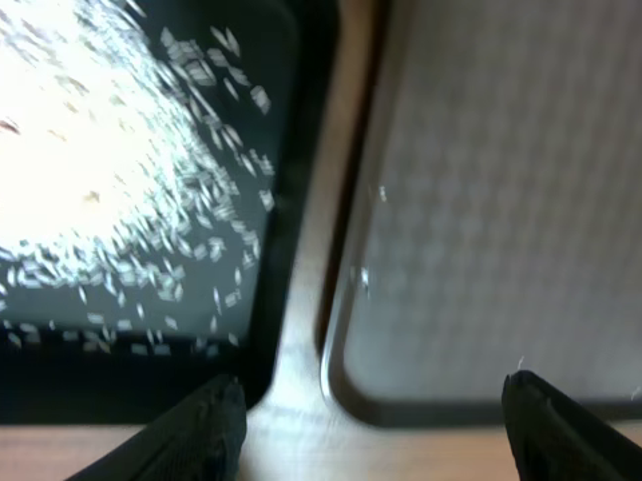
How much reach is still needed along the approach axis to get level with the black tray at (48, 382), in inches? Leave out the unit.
2.6
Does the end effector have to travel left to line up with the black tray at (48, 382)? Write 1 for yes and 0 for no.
1
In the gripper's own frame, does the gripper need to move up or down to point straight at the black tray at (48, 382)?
down
